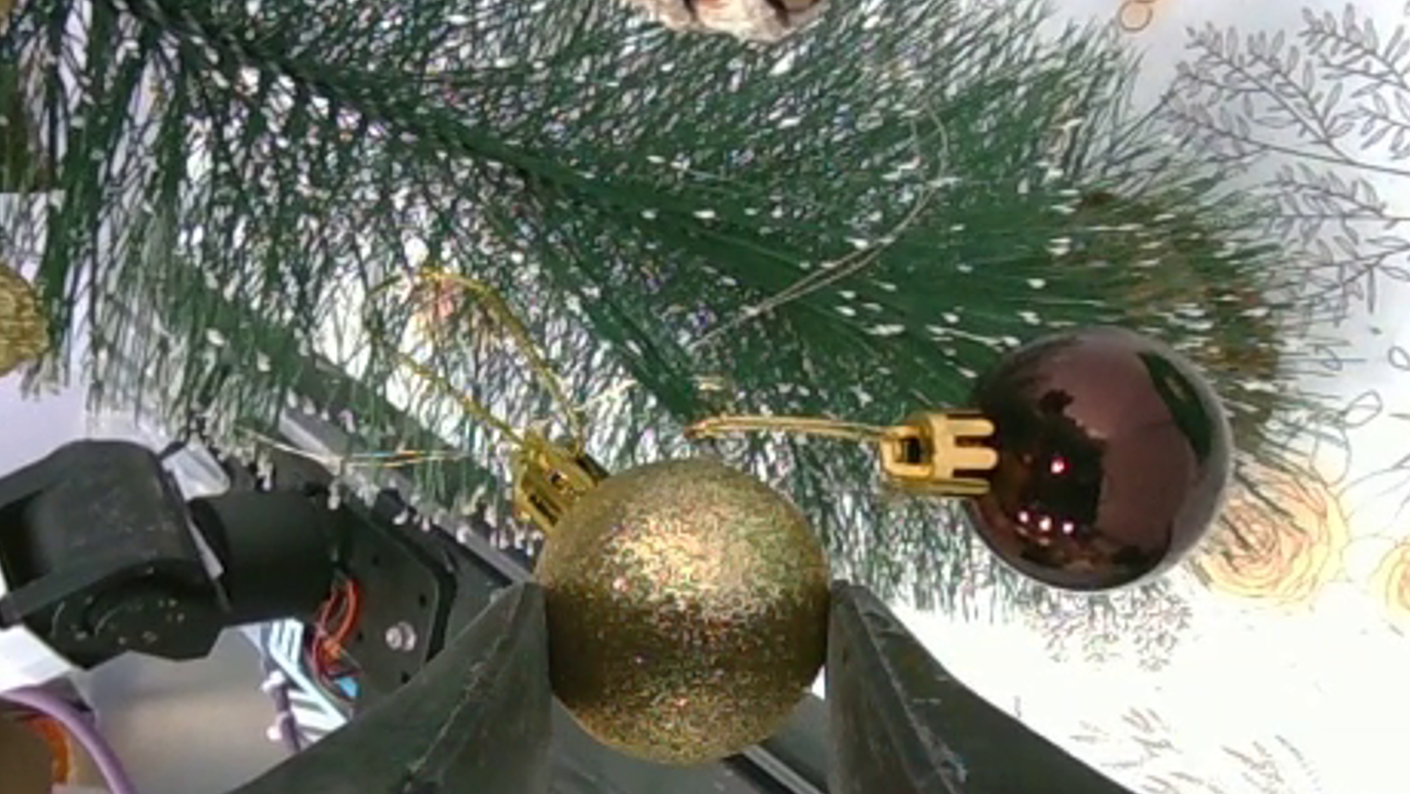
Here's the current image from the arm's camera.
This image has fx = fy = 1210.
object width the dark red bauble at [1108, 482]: 3.2cm.
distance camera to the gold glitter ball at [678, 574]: 14.0cm.
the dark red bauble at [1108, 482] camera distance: 15.9cm.
